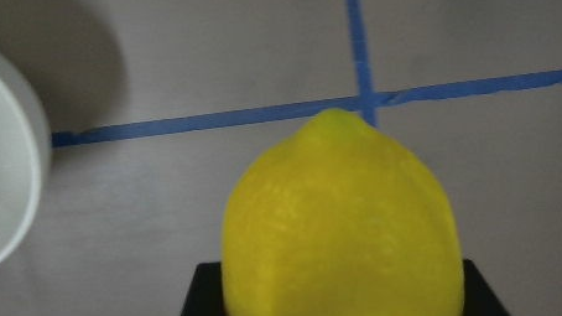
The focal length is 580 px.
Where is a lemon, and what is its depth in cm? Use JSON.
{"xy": [344, 281], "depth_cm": 12.1}
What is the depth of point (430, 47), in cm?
36.1
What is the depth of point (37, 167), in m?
0.30
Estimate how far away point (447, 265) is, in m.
0.13
